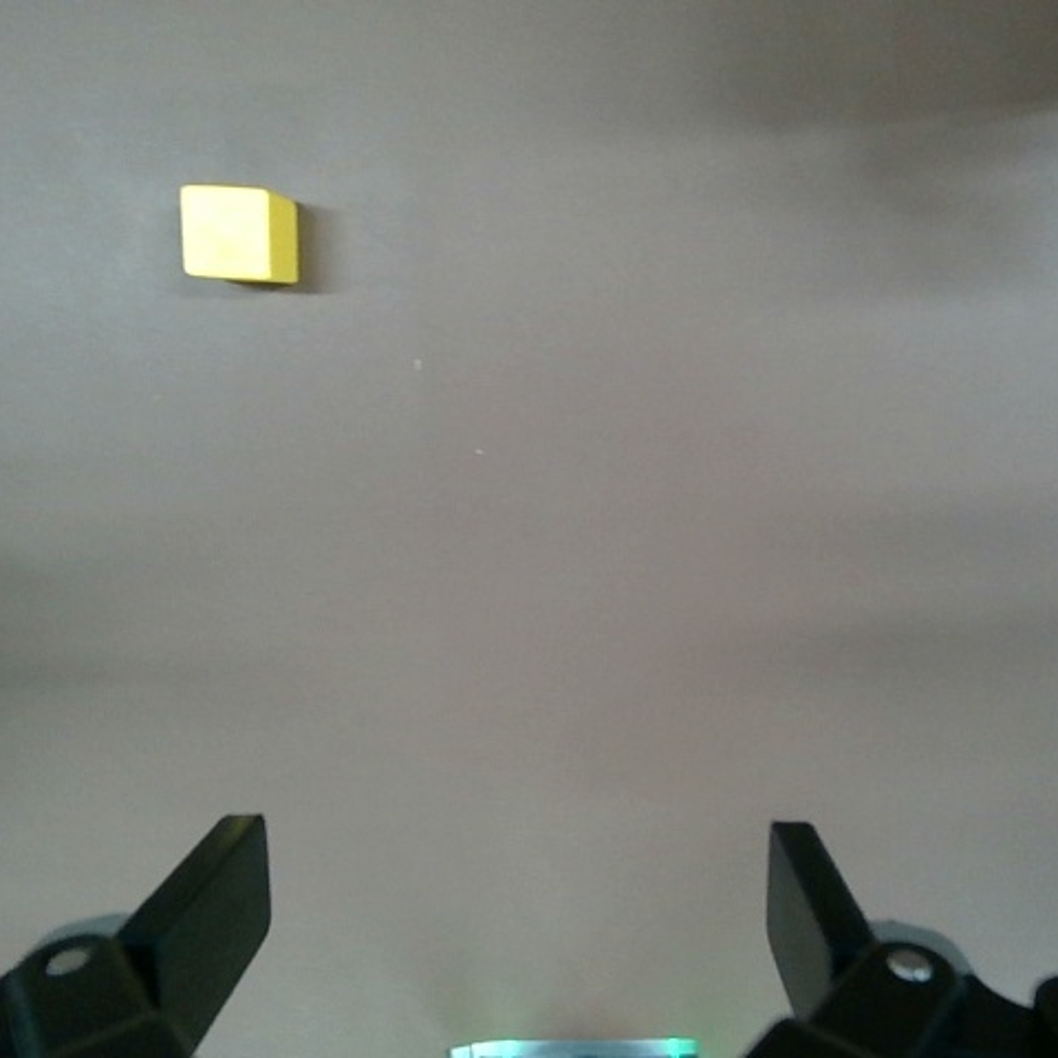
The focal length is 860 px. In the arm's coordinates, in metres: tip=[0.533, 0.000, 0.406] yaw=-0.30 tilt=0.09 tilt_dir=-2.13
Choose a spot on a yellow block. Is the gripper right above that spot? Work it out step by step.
Yellow block: pixel (236, 230)
Where the gripper would land: (574, 497)
Gap right in the picture ≈ -0.187 m
Gap up in the picture ≈ 0.165 m
Picture right, in the arm's axes = (cos(yaw), sin(yaw)) = (cos(-0.30), sin(-0.30)) = (0.955, -0.296)
Picture up, in the arm's axes = (-sin(yaw), cos(yaw)) = (0.296, 0.955)
Move = gap right · picture right + gap up · picture up = -0.187 · (0.955, -0.296) + 0.165 · (0.296, 0.955) = (-0.130, 0.213) m
Goal = tip + move = (0.533, 0.000) + (-0.130, 0.213) = (0.403, 0.213) m
Length of the move = √((-0.130)² + 0.213²) = 0.250 m
Lined up (within 0.02 m)? 0.250 ≥ 0.02, so no
